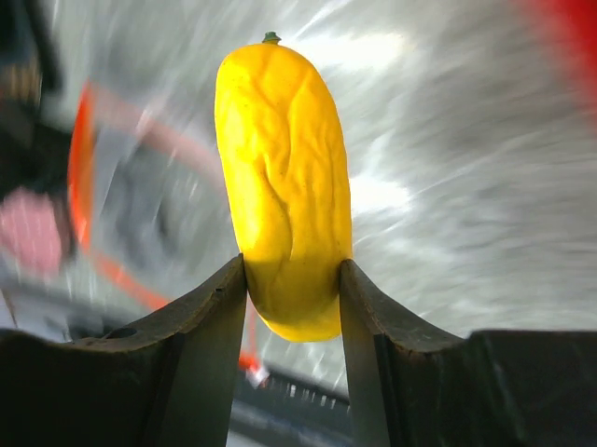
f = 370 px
**Question:** Is the yellow fruit at [280, 158] small enough across to fit a 7 centimeters opening? (yes/no)
**Answer:** Yes.

**Question:** Along whichever side is longest, how long is the yellow fruit at [280, 158]?
**Answer:** 11.2 centimeters.

